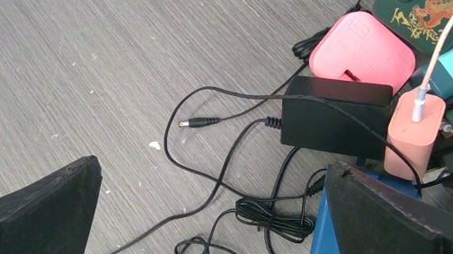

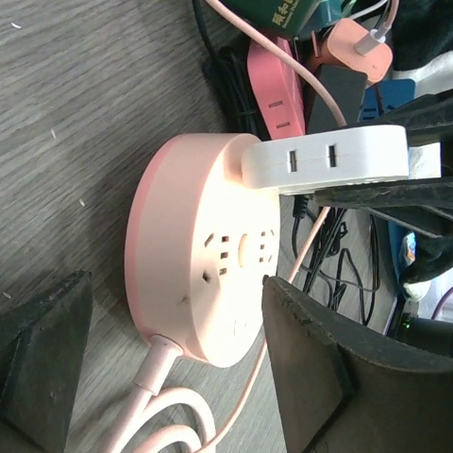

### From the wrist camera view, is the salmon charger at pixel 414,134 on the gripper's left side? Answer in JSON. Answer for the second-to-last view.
{"result": false}

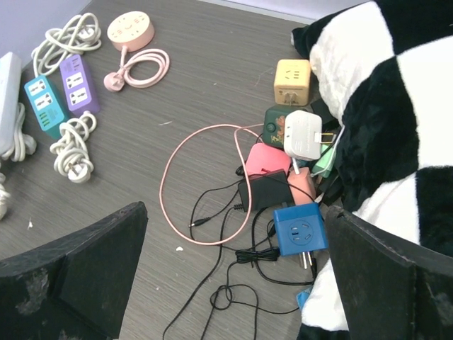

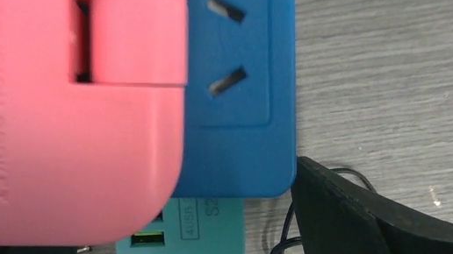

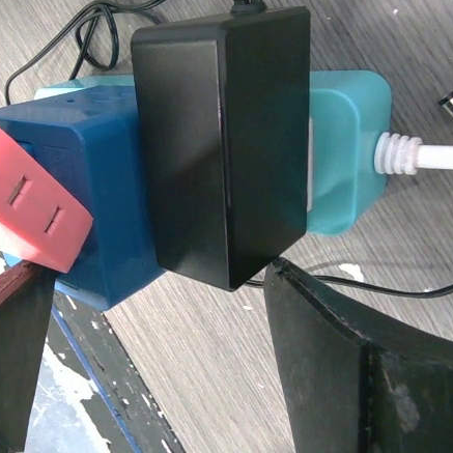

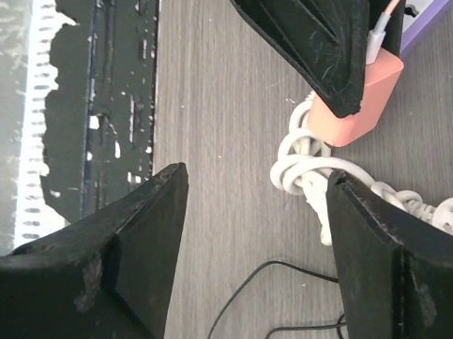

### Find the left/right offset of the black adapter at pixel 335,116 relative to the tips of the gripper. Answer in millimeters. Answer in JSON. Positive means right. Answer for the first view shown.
{"right_mm": 81}

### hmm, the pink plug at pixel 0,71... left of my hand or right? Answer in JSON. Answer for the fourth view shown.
{"result": "left"}

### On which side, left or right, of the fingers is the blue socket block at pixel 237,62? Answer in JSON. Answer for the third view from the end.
{"result": "right"}

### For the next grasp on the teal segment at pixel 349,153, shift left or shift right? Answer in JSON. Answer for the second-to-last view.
{"result": "right"}

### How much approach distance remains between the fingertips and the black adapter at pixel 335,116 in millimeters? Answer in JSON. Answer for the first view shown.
{"result_mm": 88}

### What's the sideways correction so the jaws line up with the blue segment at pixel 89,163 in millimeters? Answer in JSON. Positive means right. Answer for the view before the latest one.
{"right_mm": -18}

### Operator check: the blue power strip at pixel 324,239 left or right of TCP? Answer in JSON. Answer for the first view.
{"result": "right"}

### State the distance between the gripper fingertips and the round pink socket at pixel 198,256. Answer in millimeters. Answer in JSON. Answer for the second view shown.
{"result_mm": 18}

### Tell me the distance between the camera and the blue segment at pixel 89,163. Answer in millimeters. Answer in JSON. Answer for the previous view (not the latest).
{"result_mm": 118}

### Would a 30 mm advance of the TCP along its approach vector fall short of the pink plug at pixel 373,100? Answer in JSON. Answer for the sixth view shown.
{"result": true}

